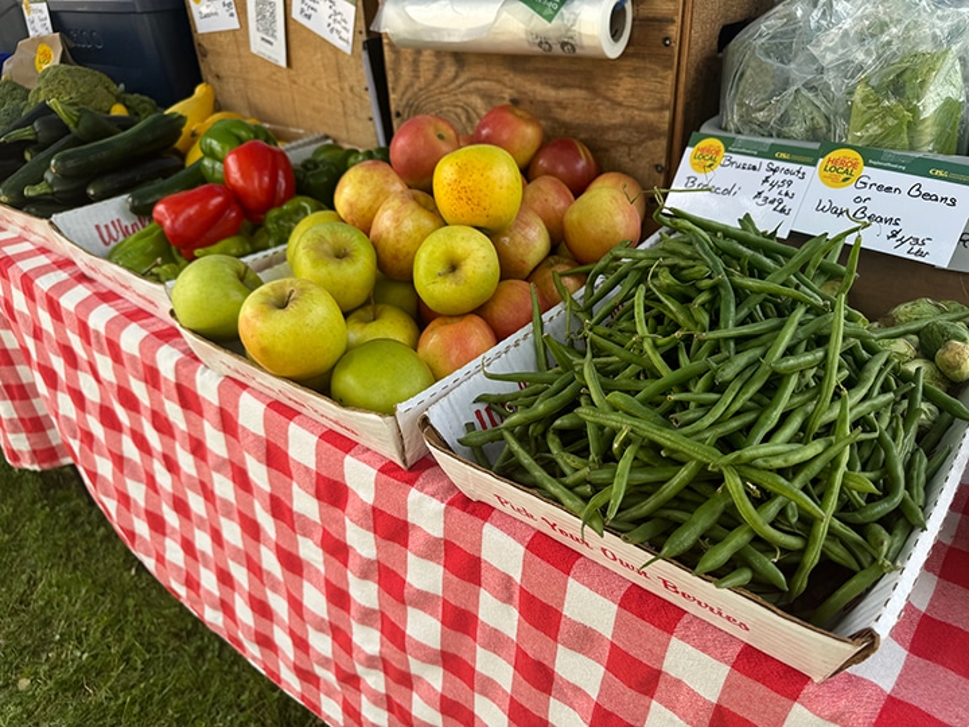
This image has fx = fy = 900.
the green apple @ (292, 329) distance from lens: 65.1 cm
longest side of the red bell pepper @ (198, 217): 9.1 cm
the price tag @ (743, 181) estimated length: 11.6 cm
